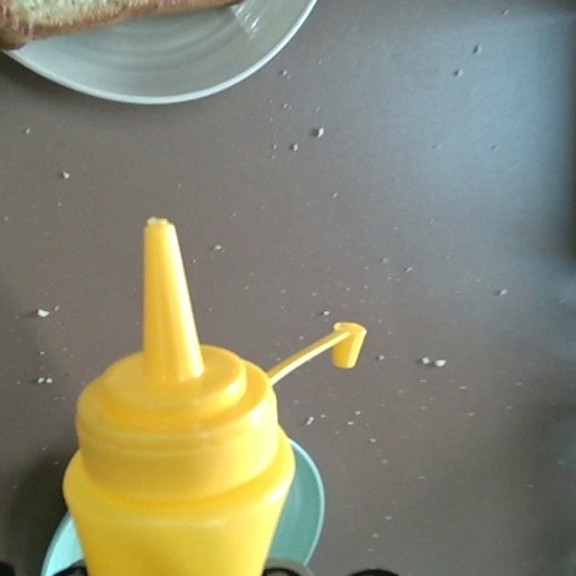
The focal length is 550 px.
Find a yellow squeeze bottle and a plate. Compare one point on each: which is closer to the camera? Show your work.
Yellow squeeze bottle: pixel (178, 478), depth ≈ 9.3 cm
Plate: pixel (178, 57), depth ≈ 25.3 cm
Compare the depths: 9.3 < 25.3
Closer to the camera: yellow squeeze bottle
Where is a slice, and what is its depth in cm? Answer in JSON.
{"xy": [11, 21], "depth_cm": 19.6}
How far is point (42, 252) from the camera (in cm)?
27.3
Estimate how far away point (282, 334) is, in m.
0.358
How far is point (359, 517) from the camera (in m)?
0.467
